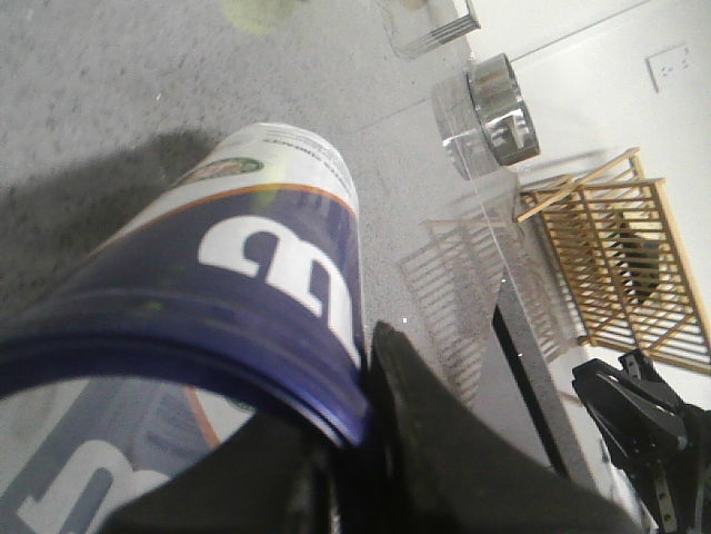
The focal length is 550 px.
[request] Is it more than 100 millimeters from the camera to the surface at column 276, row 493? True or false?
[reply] false
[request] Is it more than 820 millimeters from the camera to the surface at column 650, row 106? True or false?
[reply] true
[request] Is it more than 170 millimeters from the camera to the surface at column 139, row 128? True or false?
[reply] true
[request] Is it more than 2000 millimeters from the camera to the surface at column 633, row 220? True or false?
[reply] false
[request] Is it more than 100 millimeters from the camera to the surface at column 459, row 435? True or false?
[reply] false
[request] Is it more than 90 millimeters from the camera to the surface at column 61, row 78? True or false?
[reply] true
